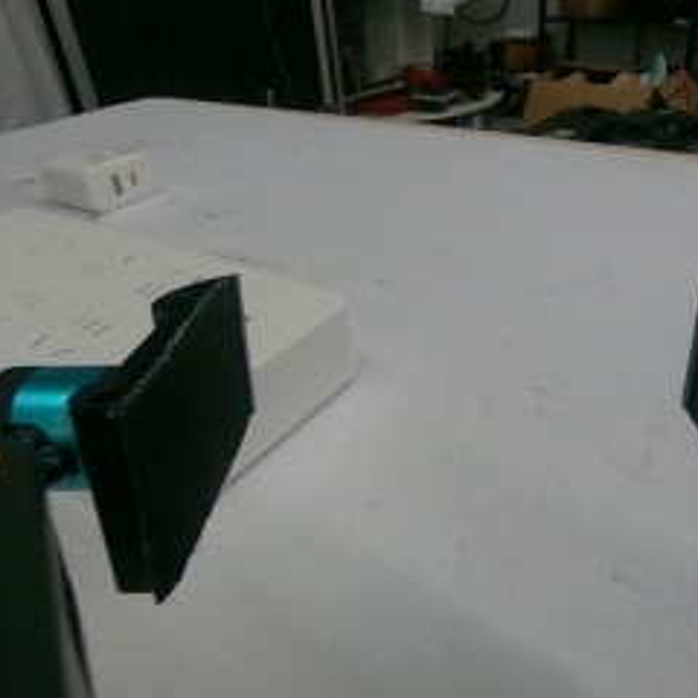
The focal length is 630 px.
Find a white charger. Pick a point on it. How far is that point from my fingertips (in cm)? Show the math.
Where the fingertips would meet: at (468, 385), depth ≈ 11.2 cm
White charger: at (100, 178), depth ≈ 37.8 cm
Forward = object depth - fingertip depth = 37.8 - 11.2 = 26.6 cm
Right of the fingertips ≈ -20.0 cm
Down from the fingertips ≈ -10.8 cm
Distance = √(forward² + right² + down²) = √(26.6² + (-20.0)² + (-10.8)²) = 35.0 cm
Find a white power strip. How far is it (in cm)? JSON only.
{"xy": [27, 289], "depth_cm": 23.3}
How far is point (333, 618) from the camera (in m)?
0.145
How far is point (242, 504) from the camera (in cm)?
17.7
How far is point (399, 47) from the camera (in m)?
2.934
